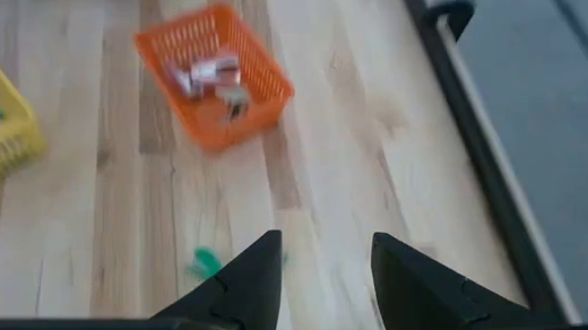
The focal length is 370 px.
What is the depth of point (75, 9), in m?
0.47
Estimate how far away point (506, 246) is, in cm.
37.2
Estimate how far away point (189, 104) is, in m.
0.42
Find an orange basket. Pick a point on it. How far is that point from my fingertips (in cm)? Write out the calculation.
Where the fingertips would meet: pixel (328, 245), depth ~ 10.9 cm
Orange basket: pixel (186, 41), depth ~ 41.9 cm
Ahead = object depth - fingertip depth = 41.9 - 10.9 = 31.0 cm
Right of the fingertips ~ -13.3 cm
Down from the fingertips ~ -18.1 cm
Distance = sqrt(ahead**2 + right**2 + down**2) = sqrt(31.0**2 + (-13.3)**2 + (-18.1)**2) = 38.3 cm
